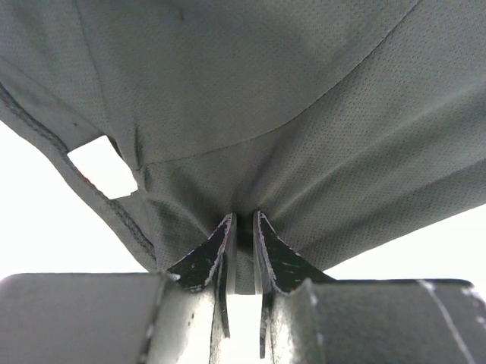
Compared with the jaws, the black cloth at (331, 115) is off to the right.
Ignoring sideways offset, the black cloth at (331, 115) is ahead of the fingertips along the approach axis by 1.9cm.
